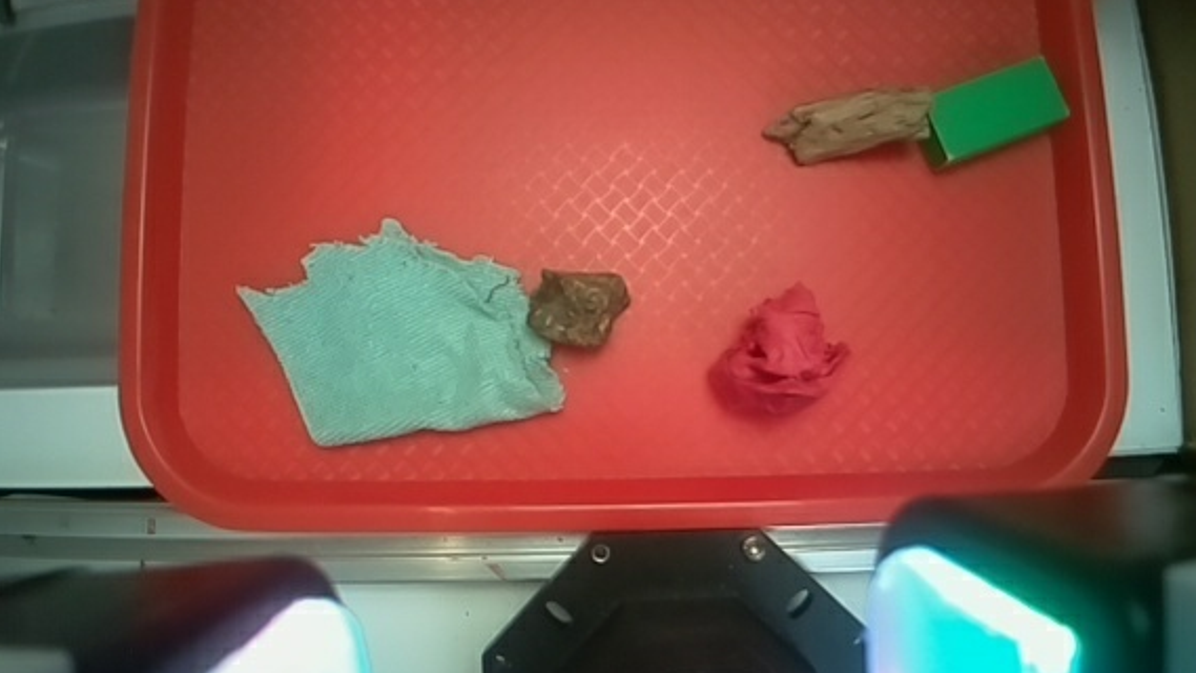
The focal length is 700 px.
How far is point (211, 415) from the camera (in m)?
0.275
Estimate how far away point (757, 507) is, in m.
0.265
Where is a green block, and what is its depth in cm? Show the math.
Pixel: (995, 112)
Edges: (983, 77), (1007, 144)
Size in pixels = √((1007 − 983)² + (144 − 77)²) = 71 px
True size ≈ 3.0 cm
Distance = focal length × true size / size in pixels = 700 × 3.0 / 71 = 29.6 cm
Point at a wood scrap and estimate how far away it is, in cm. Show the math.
Pixel: (850, 125)
Edges: (774, 141), (930, 107)
Size in pixels = √((930 − 774)² + (141 − 107)²) = 160 px
True size ≈ 6.4 cm
Distance = focal length × true size / size in pixels = 700 × 6.4 / 160 = 28.0 cm
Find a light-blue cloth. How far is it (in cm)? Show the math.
Pixel: (402, 343)
Edges: (288, 380), (526, 296)
Size in pixels = √((526 − 288)² + (380 − 296)²) = 252 px
True size ≈ 10.2 cm
Distance = focal length × true size / size in pixels = 700 × 10.2 / 252 = 28.3 cm
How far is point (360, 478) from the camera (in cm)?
27.6
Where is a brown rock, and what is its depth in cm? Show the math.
Pixel: (579, 306)
Edges: (531, 307), (621, 314)
Size in pixels = √((621 − 531)² + (314 − 307)²) = 90 px
True size ≈ 3.5 cm
Distance = focal length × true size / size in pixels = 700 × 3.5 / 90 = 27.2 cm
